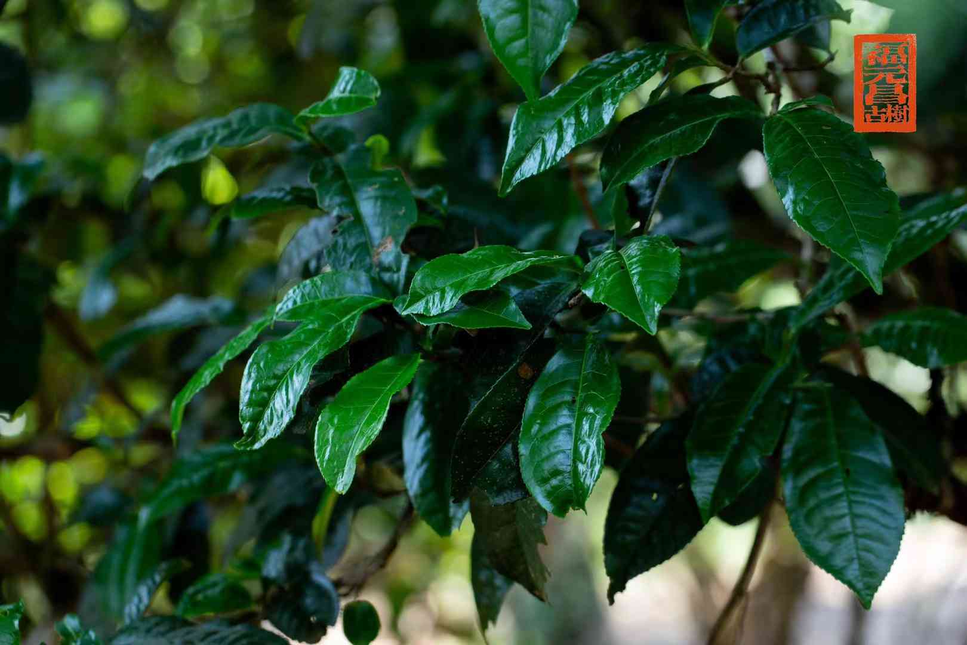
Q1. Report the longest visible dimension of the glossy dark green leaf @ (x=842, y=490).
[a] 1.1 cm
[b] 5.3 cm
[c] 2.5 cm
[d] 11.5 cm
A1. d

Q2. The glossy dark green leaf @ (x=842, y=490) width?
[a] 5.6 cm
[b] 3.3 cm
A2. a

